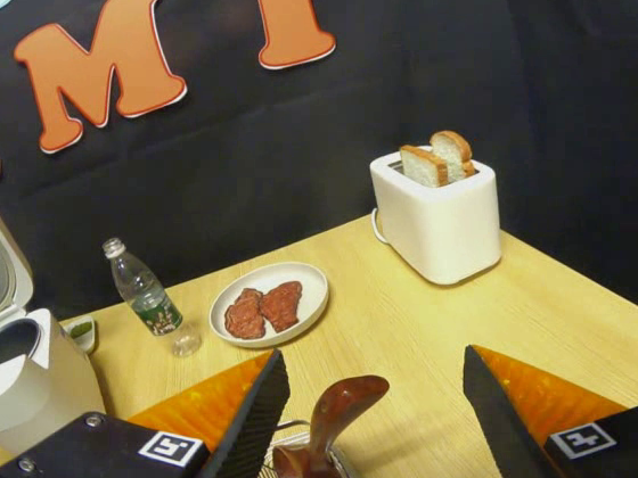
Query: Looking at this photo, is the bottle at (x=145, y=303) or the spot at (x=273, y=373) farther from where the picture was taken?
Result: the bottle at (x=145, y=303)
Query: am i right that the toaster at (x=436, y=216) is further from camera than the spot at (x=195, y=198)
(Y/N)
Result: N
Query: Estimate depth: the spot at (x=400, y=205).
Result: about 47.5 cm
Query: Give me the depth of the spot at (x=338, y=268).
Result: about 62.0 cm
